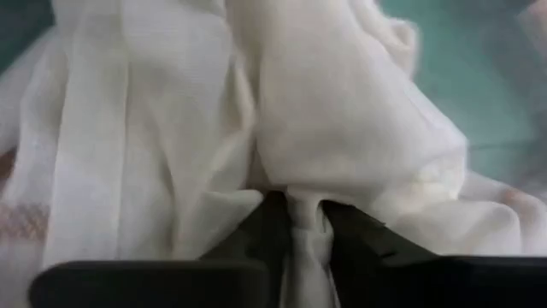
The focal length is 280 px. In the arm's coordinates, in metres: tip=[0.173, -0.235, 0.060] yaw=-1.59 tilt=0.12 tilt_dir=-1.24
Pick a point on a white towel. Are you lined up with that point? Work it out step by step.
White towel: at (342, 128)
Going straight down, the gripper lands at: (301, 202)
Offset right in the picture: about 0.013 m
Offset up in the picture: about 0.030 m
Picture right, in the arm's axes = (cos(yaw), sin(yaw)) = (cos(-1.59), sin(-1.59)) = (-0.019, -1.000)
Picture up, in the arm's axes = (-sin(yaw), cos(yaw)) = (1.000, -0.019)
Move = offset right * picture right + offset up * picture up = 0.013 * (-0.019, -1.000) + 0.030 * (1.000, -0.019) = (0.030, -0.014) m
New position = tip + move = (0.173, -0.235) + (0.030, -0.014) = (0.203, -0.249) m
Length of the move = sqrt(0.030^2 + (-0.014)^2) = 0.033 m
Lined up (within 0.02 m)? 0.033 >= 0.02, so no
